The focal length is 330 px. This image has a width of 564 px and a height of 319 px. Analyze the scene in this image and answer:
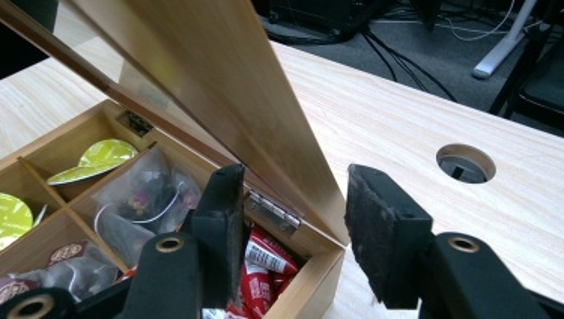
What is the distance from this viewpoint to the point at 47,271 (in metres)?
0.177

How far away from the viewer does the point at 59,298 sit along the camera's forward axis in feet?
0.178

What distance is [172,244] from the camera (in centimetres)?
6.8

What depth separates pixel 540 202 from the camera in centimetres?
27.6

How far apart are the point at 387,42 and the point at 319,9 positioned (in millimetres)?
392

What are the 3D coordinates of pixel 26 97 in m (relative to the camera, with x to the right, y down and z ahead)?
(-0.330, -0.081, 0.404)

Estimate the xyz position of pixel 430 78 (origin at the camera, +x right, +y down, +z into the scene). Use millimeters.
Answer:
(667, -360, 1505)

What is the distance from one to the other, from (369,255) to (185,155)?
0.162m

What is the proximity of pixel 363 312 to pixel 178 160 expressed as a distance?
0.161m

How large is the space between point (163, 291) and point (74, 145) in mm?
245

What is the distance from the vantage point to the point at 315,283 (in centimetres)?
15.7

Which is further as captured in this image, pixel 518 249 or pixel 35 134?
pixel 35 134

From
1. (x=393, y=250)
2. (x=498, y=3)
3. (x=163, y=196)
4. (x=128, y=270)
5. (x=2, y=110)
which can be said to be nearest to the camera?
(x=393, y=250)

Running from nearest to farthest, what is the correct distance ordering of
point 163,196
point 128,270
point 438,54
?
point 128,270
point 163,196
point 438,54

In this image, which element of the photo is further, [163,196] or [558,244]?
[558,244]

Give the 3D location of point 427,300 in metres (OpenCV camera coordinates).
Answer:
(0.031, 0.030, 0.070)

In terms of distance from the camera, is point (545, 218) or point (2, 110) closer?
point (545, 218)

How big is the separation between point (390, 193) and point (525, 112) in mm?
865

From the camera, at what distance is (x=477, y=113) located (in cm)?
35.6

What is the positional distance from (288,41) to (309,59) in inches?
54.31

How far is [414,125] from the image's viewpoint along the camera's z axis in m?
0.346

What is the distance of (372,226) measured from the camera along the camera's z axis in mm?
82

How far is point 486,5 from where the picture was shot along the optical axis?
188.7cm
